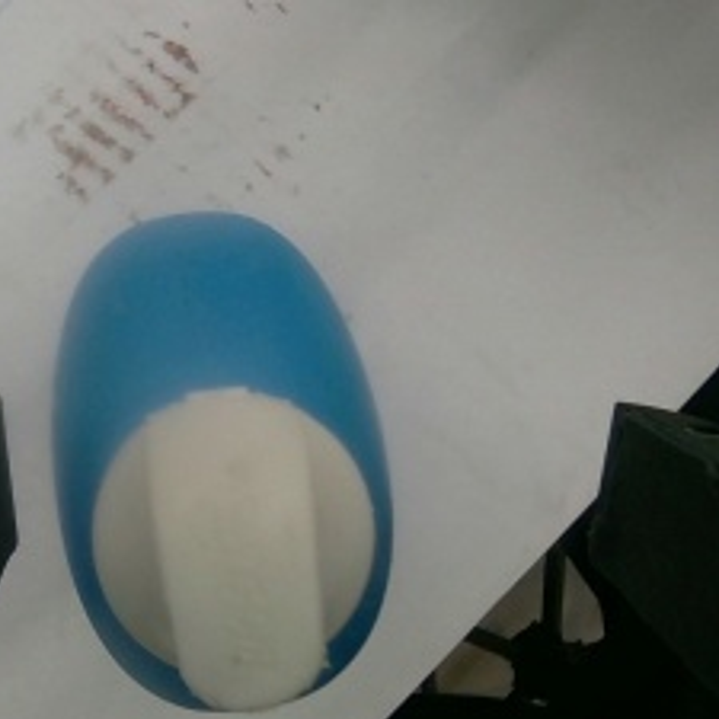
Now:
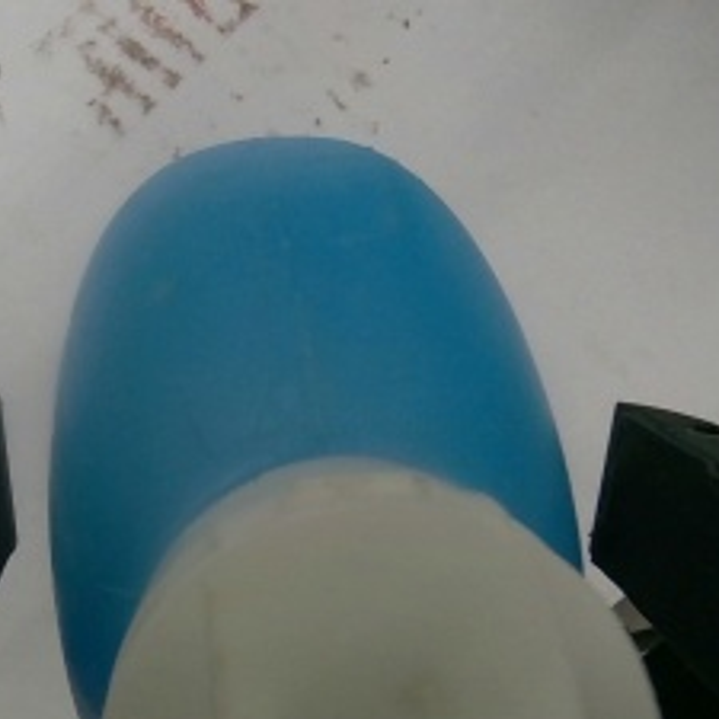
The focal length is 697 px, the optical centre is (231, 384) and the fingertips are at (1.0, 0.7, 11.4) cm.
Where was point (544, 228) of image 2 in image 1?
[437, 267]
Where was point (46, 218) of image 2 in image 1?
[24, 272]
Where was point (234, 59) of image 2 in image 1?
[178, 138]
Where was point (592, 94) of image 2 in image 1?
[470, 158]
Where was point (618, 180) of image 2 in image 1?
[494, 227]
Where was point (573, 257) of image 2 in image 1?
[462, 290]
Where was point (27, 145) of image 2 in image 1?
[7, 212]
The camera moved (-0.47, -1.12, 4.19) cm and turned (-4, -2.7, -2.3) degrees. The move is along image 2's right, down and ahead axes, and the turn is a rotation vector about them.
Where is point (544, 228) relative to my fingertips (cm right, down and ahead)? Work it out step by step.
Same point in image 1: (437, 267)
Lens distortion: small
Without the rotation = (437, 267) rotated by (4, 2.7, 2.3) degrees = (482, 223)
Disparity in x = 482 − 544 = -62 px
Pixels from centre = 482 − 231 = 251 px
Depth = (focal length × move right − pixels from centre × move ahead) ÷ disparity = (697 × (-0.47) − 251 × 4.19) ÷ (-62) = (-327.59 − 1051.69) ÷ (-62) = -1379.28 ÷ (-62) = 22.2 cm
Right of the camera = (x − centre x) × depth ÷ focal length = (544 − 231) × 22.2 ÷ 697 = 10.0 cm
Down from the camera = (y − centre y) × depth ÷ focal length = (228 − 384) × 22.2 ÷ 697 = -5.0 cm
From the fingertips = (right, down, depth) − fingertips = (10.0, -5.0, 22.2) − (1.0, 0.7, 11.4) = (9.0, -5.7, 10.8) cm
Would closing now pinch that exact spot? no
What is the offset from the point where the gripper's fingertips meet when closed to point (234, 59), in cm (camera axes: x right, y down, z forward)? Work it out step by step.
Same point in image 1: (178, 138)
Lens distortion: small
Without the rotation = (178, 138) rotated by (4, 2.7, 2.3) degrees = (221, 81)
Disparity in y = 81 − 59 = 22 px
Pixels from centre = 81 − 384 = -303 px
Depth = (focal length × move down − pixels from centre × move ahead) ÷ disparity = (697 × (-1.12) − (-303) × 4.19) ÷ 22 = (-780.64 − (-1269.57)) ÷ 22 = 488.93 ÷ 22 = 22.2 cm
Right of the camera = (x − centre x) × depth ÷ focal length = (234 − 231) × 22.2 ÷ 697 = 0.1 cm
Down from the camera = (y − centre y) × depth ÷ focal length = (59 − 384) × 22.2 ÷ 697 = -10.4 cm
From the fingertips = (right, down, depth) − fingertips = (0.1, -10.4, 22.2) − (1.0, 0.7, 11.4) = (-0.9, -11.1, 10.8) cm
Would closing now pinch that exact spot? no
